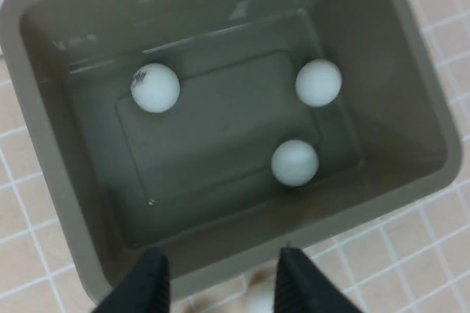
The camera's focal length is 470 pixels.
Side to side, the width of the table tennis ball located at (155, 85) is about 1.6 in.
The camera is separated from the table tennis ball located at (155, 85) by 15.1 in.
